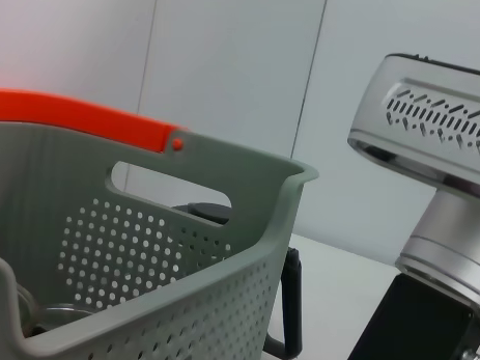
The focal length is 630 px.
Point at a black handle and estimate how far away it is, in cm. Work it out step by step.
Pixel: (287, 351)
Edges: (280, 358), (301, 272)
Span in the image = sqrt((301 - 280)^2 + (358 - 272)^2) = 89 px
Actual span: about 7.4 cm
Depth = focal length * actual span / span in the image = 630 * 7.4 / 89 = 52.4 cm
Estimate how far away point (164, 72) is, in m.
0.650
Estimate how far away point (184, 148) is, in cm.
46.8
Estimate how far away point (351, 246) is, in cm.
92.7
